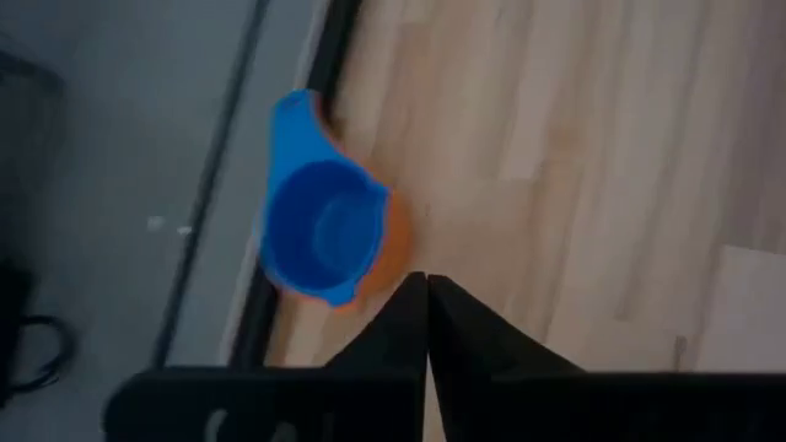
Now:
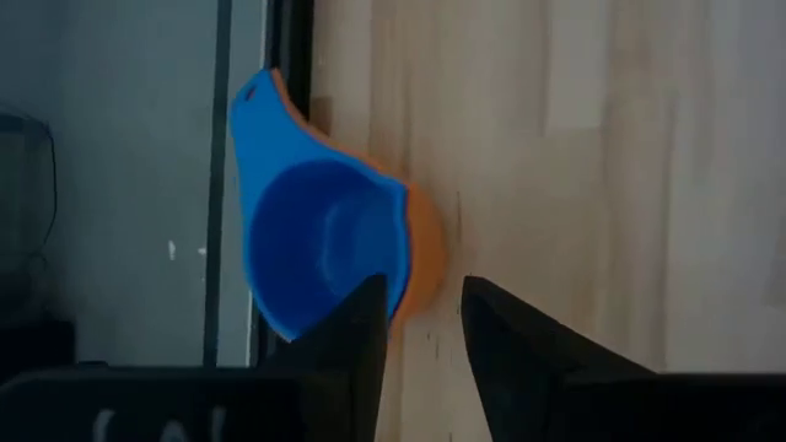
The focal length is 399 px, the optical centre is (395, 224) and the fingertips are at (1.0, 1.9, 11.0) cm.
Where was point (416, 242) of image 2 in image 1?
[388, 237]
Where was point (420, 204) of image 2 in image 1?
[398, 208]
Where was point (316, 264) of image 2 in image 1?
[311, 242]
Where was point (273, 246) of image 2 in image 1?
[284, 221]
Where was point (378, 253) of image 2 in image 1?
[358, 240]
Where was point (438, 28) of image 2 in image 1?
[438, 87]
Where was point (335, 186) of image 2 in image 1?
[339, 183]
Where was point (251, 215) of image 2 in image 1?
[274, 193]
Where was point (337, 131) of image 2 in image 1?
[348, 145]
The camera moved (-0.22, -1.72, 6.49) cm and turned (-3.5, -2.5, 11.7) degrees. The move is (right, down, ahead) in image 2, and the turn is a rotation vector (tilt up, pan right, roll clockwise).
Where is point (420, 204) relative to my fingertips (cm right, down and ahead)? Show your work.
Match in image 1: (398, 208)
Lens distortion: small
With the camera's turn undone = (398, 208) rotated by (3.5, 2.5, -11.7) degrees = (410, 182)
Disparity in y = 182 - 204 = -22 px
Pixels from centre = 182 - 224 = -42 px
Depth = (focal length · move down - pixels from centre · move ahead) / disparity = (399 · (-1.72) - (-42) · 6.49) / (-22) = (-686.28 - (-272.58)) / (-22) = -413.7 / (-22) = 18.8 cm
Right of the camera = (x - centre x) · depth / focal length = (420 - 395) · 18.8 / 399 = 1.2 cm
Down from the camera = (y - centre y) · depth / focal length = (204 - 224) · 18.8 / 399 = -0.9 cm
Offset = (right, down, depth) - fingertips = (1.2, -0.9, 18.8) - (1.0, 1.9, 11.0) = (0.2, -2.8, 7.8) cm
Would closing now pinch that exact spot? no
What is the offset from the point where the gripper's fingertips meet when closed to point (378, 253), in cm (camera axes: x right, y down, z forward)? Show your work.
Match in image 1: (358, 240)
Lens distortion: small
With the camera's turn undone = (358, 240) rotated by (3.5, 2.5, -11.7) degrees = (377, 221)
Disparity in y = 221 - 253 = -32 px
Pixels from centre = 221 - 224 = -3 px
Depth = (focal length · move down - pixels from centre · move ahead) / disparity = (399 · (-1.72) - (-3) · 6.49) / (-32) = (-686.28 - (-19.47)) / (-32) = -666.81 / (-32) = 20.8 cm
Right of the camera = (x - centre x) · depth / focal length = (378 - 395) · 20.8 / 399 = -0.9 cm
Down from the camera = (y - centre y) · depth / focal length = (253 - 224) · 20.8 / 399 = 1.5 cm
Offset = (right, down, depth) - fingertips = (-0.9, 1.5, 20.8) - (1.0, 1.9, 11.0) = (-1.9, -0.4, 9.8) cm
Would closing now pinch that exact spot? no
